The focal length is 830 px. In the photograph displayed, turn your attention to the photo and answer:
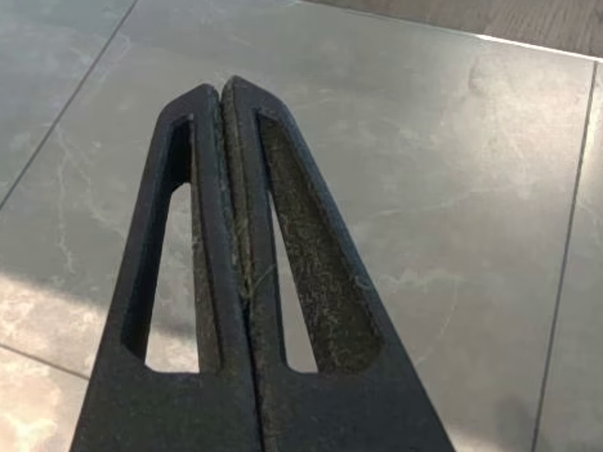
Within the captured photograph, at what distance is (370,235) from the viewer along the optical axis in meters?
0.90

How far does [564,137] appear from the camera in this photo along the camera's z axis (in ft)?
3.21

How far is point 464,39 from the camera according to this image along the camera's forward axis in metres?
1.06

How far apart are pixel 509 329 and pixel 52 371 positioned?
1.453 feet

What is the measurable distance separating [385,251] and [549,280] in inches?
6.22

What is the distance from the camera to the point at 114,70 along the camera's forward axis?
1.03 meters

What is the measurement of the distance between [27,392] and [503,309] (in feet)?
1.53

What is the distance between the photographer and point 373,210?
3.011 ft

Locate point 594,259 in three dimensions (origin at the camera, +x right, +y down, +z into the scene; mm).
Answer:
(285, 31, 890)

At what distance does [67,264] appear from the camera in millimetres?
868

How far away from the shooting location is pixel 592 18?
109.2 centimetres

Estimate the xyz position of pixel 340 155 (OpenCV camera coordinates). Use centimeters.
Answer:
(4.1, -8.1, 95.5)

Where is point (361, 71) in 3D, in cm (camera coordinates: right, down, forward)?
(7.0, -19.0, 103.0)

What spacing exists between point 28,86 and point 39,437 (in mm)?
457

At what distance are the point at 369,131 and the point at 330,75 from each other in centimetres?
10.0

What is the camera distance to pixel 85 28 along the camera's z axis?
106.7 cm

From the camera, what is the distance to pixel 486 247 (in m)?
0.89
